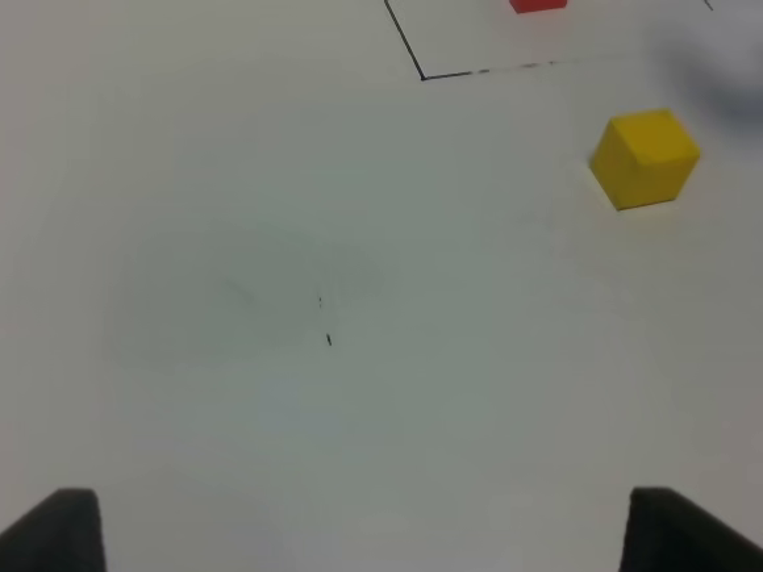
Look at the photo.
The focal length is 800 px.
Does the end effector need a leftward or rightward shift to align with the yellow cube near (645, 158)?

Hmm, right.

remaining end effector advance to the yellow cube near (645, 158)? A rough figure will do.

It's 34 cm.

